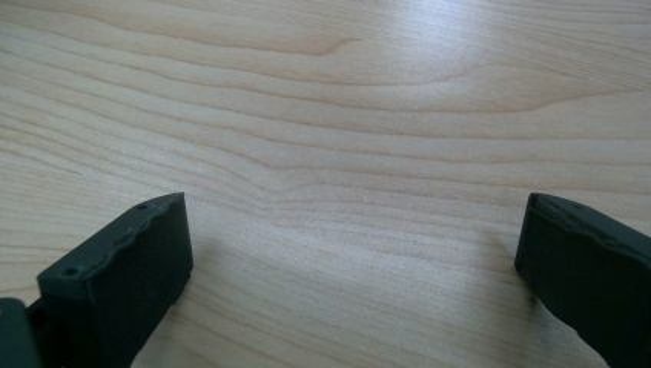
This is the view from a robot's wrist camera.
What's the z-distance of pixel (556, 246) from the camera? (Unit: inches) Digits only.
3
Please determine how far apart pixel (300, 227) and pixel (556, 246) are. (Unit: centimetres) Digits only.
6
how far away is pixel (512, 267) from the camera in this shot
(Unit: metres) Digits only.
0.09
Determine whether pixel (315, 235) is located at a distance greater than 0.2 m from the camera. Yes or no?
no
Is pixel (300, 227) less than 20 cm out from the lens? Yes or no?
yes
